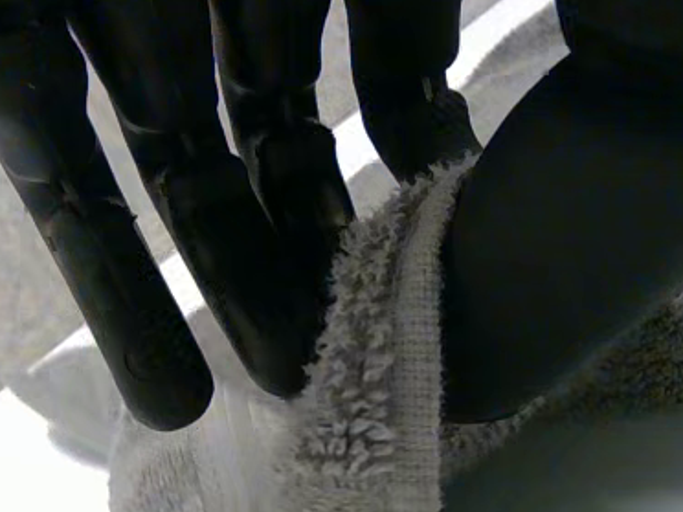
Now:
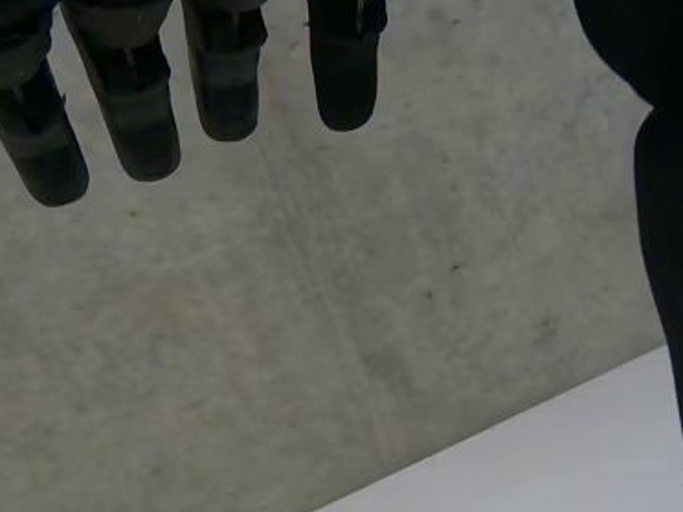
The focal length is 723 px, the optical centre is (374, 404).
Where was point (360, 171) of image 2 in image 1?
out of view
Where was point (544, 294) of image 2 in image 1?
out of view
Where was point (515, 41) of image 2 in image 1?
out of view
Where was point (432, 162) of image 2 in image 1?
out of view
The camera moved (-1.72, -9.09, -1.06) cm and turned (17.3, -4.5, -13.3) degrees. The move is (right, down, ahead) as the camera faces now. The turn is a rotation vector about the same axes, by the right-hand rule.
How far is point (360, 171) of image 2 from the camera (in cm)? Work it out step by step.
Match in image 1: out of view, so can't triangulate
Depth by eye ≈ 68.9 cm
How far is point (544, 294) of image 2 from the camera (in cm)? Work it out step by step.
Match in image 1: out of view, so can't triangulate
Depth by eye ≈ 76.4 cm
